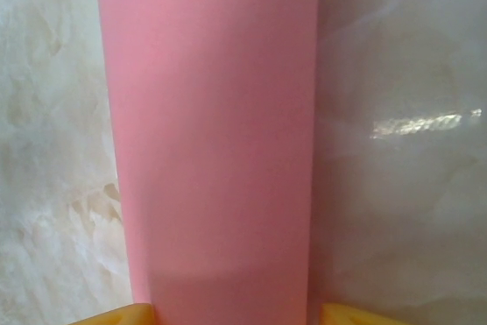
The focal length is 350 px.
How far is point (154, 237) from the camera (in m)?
0.089
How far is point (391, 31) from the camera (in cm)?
7.2
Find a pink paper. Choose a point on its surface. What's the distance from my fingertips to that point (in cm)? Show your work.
Where the fingertips would meet: pixel (237, 319), depth ≈ 9.3 cm
Pink paper: pixel (210, 53), depth ≈ 7.1 cm
Ahead = object depth − fingertip depth = 7.1 − 9.3 = -2.2 cm
Right of the fingertips ≈ -0.6 cm
Down from the fingertips ≈ -6.3 cm
Straight-line distance = √(ahead² + right² + down²) = √((-2.2)² + (-0.6)² + (-6.3)²) = 6.7 cm
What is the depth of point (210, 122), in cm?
7.5
